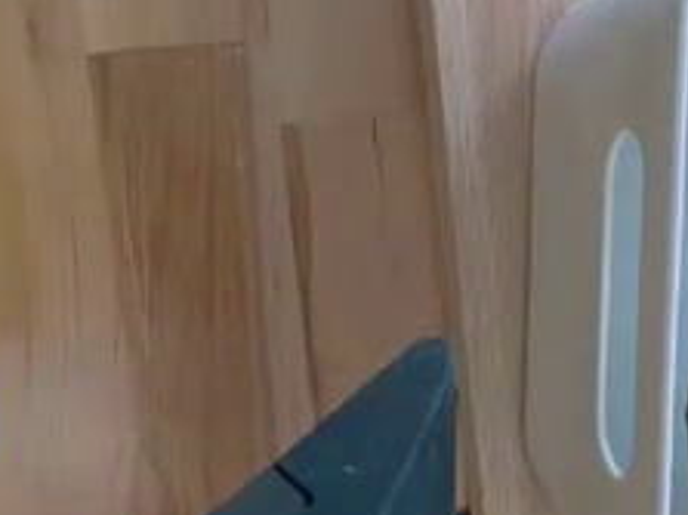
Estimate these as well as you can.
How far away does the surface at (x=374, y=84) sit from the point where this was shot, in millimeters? 264 mm.
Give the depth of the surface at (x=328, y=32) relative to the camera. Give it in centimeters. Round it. 26 cm.
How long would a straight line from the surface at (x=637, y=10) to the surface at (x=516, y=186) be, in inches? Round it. 3 in.
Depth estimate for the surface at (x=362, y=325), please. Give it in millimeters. 270 mm.
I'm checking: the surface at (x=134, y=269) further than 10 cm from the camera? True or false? True.
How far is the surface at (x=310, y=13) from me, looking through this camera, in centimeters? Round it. 26 cm.
